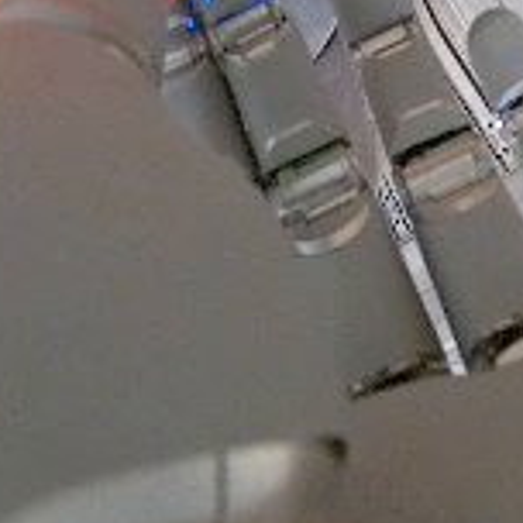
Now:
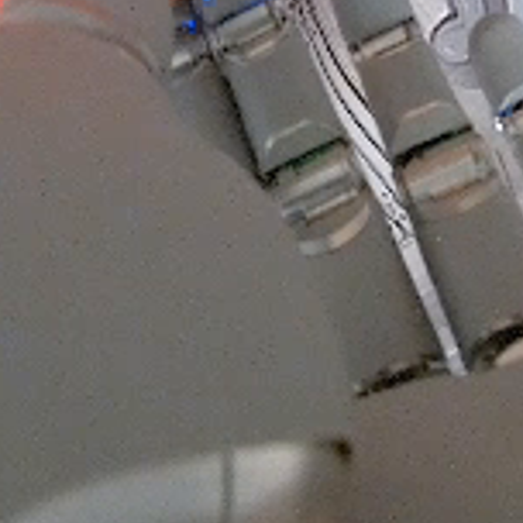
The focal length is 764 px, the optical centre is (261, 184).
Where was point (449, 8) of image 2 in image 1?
out of view
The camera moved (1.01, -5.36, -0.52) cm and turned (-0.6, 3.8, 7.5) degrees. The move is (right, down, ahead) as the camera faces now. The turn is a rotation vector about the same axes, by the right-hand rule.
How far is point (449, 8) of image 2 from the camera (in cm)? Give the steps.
Match in image 1: out of view, so can't triangulate
Estimated depth ≈ 47.4 cm
